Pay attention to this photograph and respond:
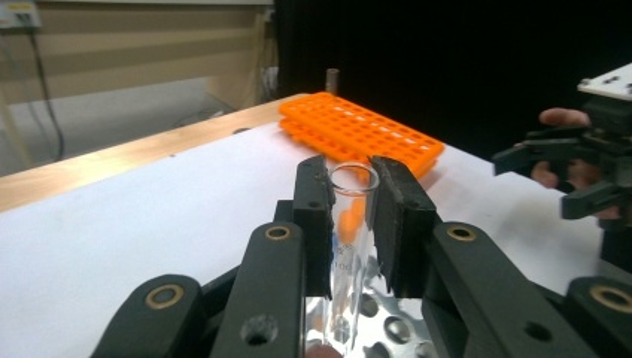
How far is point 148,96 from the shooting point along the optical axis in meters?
1.832

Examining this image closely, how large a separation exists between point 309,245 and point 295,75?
1.558m

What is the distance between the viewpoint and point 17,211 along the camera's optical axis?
33.0cm

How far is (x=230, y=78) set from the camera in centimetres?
184.4

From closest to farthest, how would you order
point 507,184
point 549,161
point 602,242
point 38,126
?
point 549,161 < point 602,242 < point 507,184 < point 38,126

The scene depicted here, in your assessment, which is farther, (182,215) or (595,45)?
(595,45)

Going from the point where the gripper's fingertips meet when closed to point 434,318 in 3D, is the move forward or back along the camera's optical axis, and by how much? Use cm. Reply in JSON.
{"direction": "back", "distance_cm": 3.5}

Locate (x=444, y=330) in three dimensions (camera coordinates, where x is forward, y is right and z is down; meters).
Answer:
(0.072, 0.029, 0.034)

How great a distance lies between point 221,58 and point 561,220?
169.8 centimetres

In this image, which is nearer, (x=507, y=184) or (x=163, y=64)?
(x=507, y=184)

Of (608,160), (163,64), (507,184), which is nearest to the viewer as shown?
(608,160)

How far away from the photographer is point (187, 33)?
1.539 meters

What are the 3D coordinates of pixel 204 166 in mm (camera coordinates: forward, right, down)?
(440, -151, -17)

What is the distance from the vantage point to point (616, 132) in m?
0.303

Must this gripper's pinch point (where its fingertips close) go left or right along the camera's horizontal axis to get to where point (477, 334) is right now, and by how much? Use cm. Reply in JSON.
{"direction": "right", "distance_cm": 1.8}

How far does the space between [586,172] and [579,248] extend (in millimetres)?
128

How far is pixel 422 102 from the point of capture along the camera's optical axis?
1173 millimetres

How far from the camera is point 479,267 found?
0.208ft

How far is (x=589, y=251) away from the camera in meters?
0.391

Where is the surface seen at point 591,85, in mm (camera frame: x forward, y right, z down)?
(312, 268, -91)

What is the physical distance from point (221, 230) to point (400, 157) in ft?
0.807

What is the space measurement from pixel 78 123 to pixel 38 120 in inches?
12.77

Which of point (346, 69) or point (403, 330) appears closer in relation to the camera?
point (403, 330)

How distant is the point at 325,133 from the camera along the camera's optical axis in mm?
468

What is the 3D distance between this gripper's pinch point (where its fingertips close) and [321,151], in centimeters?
38.5

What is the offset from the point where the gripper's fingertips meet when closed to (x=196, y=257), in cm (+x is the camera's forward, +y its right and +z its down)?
(20.2, -12.6, 7.4)

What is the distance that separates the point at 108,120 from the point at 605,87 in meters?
1.949
